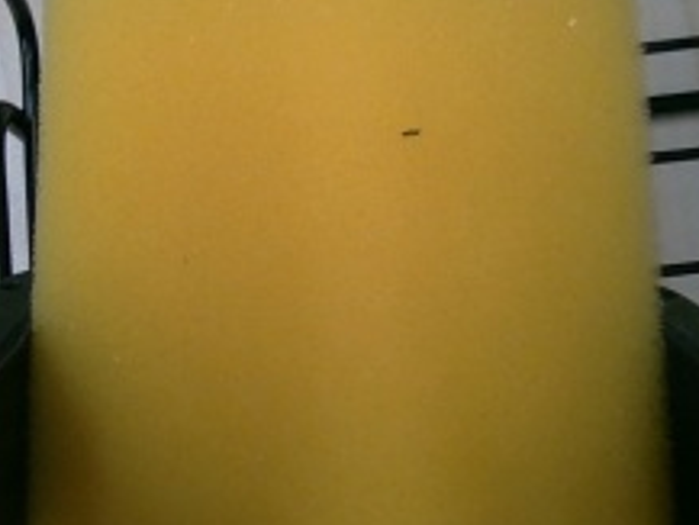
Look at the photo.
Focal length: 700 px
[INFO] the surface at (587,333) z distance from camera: 0.08 m
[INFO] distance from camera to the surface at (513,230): 0.08 m
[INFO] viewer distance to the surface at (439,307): 0.08 m
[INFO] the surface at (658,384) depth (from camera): 0.08 m
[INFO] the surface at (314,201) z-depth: 0.07 m
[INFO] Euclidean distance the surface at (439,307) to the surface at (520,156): 0.02 m
